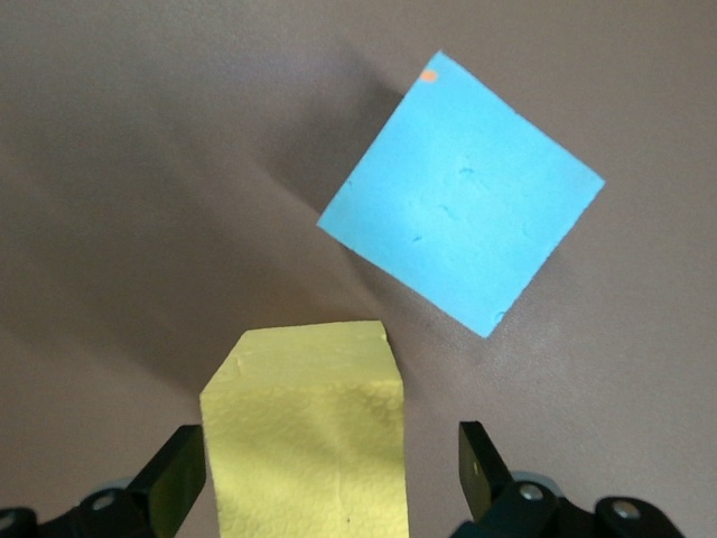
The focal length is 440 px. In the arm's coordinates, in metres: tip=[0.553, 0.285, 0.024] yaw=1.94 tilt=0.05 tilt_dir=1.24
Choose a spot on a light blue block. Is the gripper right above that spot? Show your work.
Light blue block: pixel (462, 196)
Going straight down, the gripper lands at: (332, 428)
Offset right in the image ≈ 0.040 m
Offset up in the image ≈ 0.086 m
Image right, in the arm's axes = (cos(yaw), sin(yaw)) = (cos(1.94), sin(1.94)) = (-0.361, 0.933)
Image up, in the arm's axes = (-sin(yaw), cos(yaw)) = (-0.933, -0.361)
Move = offset right · image right + offset up · image up = 0.040 · (-0.361, 0.933) + 0.086 · (-0.933, -0.361) = (-0.095, 0.006) m
New position = tip + move = (0.553, 0.285) + (-0.095, 0.006) = (0.458, 0.291) m
Length of the move = √((-0.095)² + 0.006²) = 0.095 m
Lined up (within 0.02 m)? 0.095 ≥ 0.02, so no
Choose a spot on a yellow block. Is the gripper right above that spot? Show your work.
Yellow block: pixel (303, 404)
Going straight down, the gripper lands at: (332, 428)
Offset right in the image ≈ -0.007 m
Offset up in the image ≈ 0.026 m
Image right, in the arm's axes = (cos(yaw), sin(yaw)) = (cos(1.94), sin(1.94)) = (-0.361, 0.933)
Image up, in the arm's axes = (-sin(yaw), cos(yaw)) = (-0.933, -0.361)
Move = offset right · image right + offset up · image up = -0.007 · (-0.361, 0.933) + 0.026 · (-0.933, -0.361) = (-0.022, -0.016) m
New position = tip + move = (0.553, 0.285) + (-0.022, -0.016) = (0.531, 0.269) m
Length of the move = √((-0.022)² + (-0.016)²) = 0.027 m
Lined up (within 0.02 m)? 0.027 ≥ 0.02, so no
